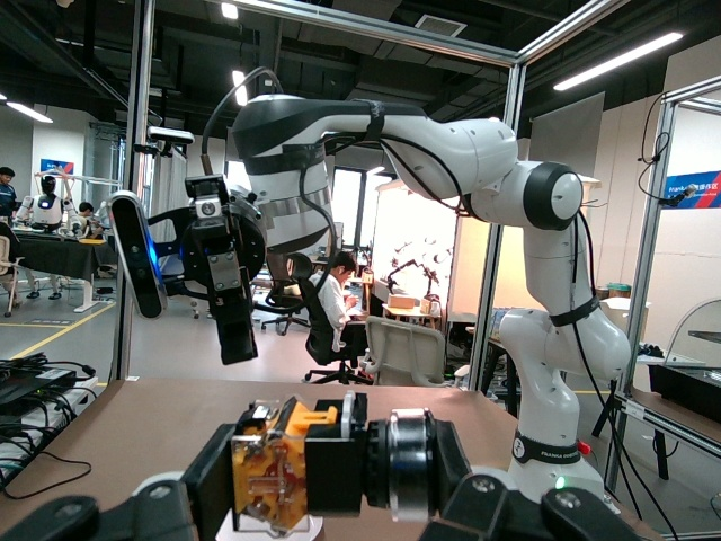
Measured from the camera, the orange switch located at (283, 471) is 13.9 centimetres away.
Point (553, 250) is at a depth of 71.8 centimetres.
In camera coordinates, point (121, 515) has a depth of 10.9 centimetres.
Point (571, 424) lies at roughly 84.2 centimetres from the camera.
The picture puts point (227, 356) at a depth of 38.5 centimetres.
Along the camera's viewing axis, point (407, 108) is 55.6 centimetres out.
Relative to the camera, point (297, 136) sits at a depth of 48.2 centimetres.
